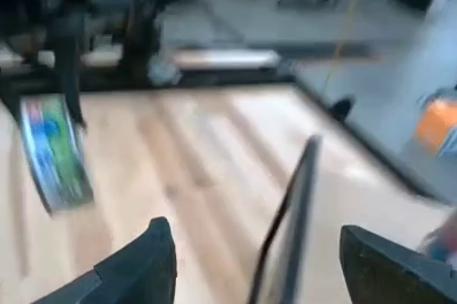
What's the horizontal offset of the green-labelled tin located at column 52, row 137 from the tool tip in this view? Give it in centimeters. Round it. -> To line the gripper up with the green-labelled tin, it needs to move 14 cm left.
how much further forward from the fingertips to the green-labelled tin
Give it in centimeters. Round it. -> The remaining forward travel before the fingers are even with the green-labelled tin is 17 cm.
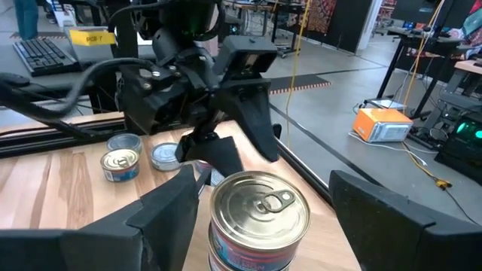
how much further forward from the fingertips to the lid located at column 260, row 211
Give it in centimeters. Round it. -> The remaining forward travel before the fingers are even with the lid located at column 260, row 211 is 6 cm.
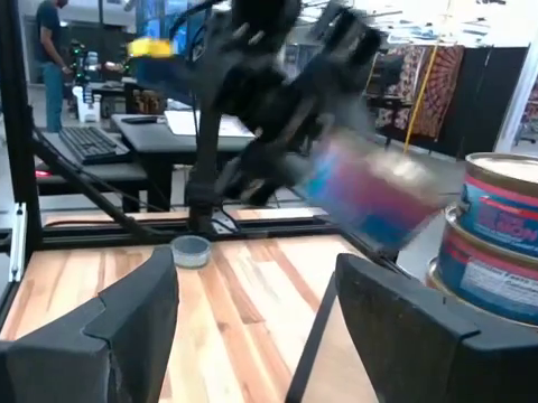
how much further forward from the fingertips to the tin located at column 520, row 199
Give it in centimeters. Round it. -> The remaining forward travel before the fingers are even with the tin located at column 520, row 199 is 9 cm.
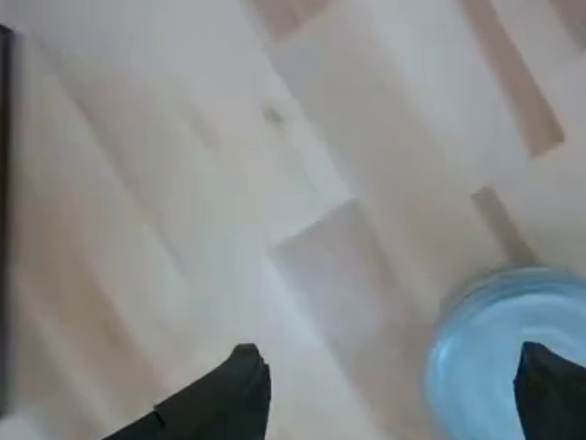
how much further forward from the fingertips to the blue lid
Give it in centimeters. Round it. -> The remaining forward travel before the fingers are even with the blue lid is 7 cm.
